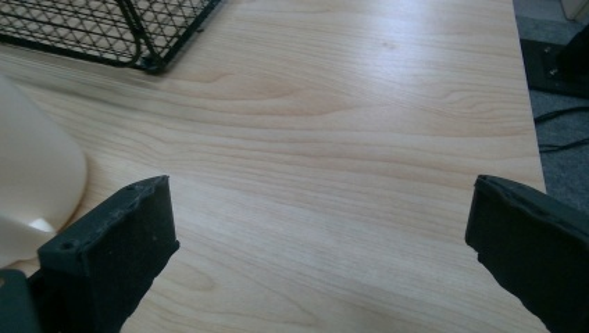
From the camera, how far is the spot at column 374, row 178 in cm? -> That's 16.4 centimetres.
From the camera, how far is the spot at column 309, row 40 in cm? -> That's 22.9 centimetres.
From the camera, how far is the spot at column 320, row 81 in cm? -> That's 20.5 centimetres.
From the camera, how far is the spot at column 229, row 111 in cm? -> That's 19.1 centimetres.
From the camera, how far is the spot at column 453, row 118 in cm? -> That's 18.6 centimetres.
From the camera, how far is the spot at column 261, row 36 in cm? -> That's 23.2 centimetres.
